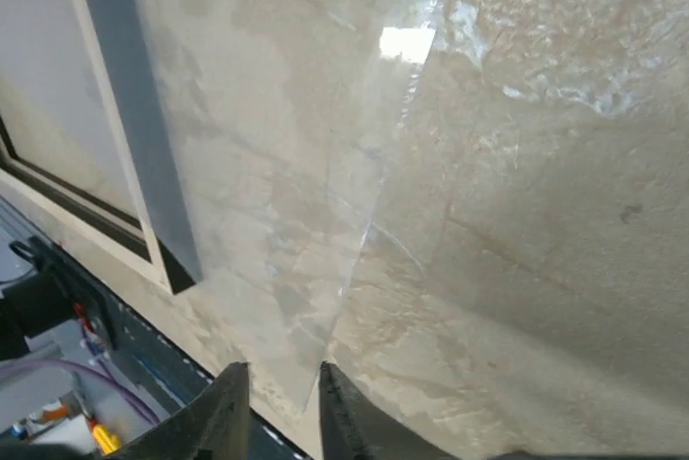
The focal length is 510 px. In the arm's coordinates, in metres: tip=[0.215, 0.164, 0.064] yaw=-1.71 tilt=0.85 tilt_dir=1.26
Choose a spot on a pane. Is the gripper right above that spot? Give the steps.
Pane: pixel (23, 32)
Where the gripper would land: (396, 297)
Error right in the picture ≈ -0.302 m
Error up in the picture ≈ 0.035 m
Picture right, in the arm's axes = (cos(yaw), sin(yaw)) = (cos(-1.71), sin(-1.71)) = (-0.139, -0.990)
Picture up, in the arm's axes = (-sin(yaw), cos(yaw)) = (0.990, -0.139)
Move = error right * picture right + error up * picture up = -0.302 * (-0.139, -0.990) + 0.035 * (0.990, -0.139) = (0.077, 0.294) m
Target = tip + move = (0.215, 0.164) + (0.077, 0.294) = (0.292, 0.458) m
Distance to move = sqrt(0.077^2 + 0.294^2) = 0.304 m
Lined up (within 0.02 m)? 0.304 >= 0.02, so no
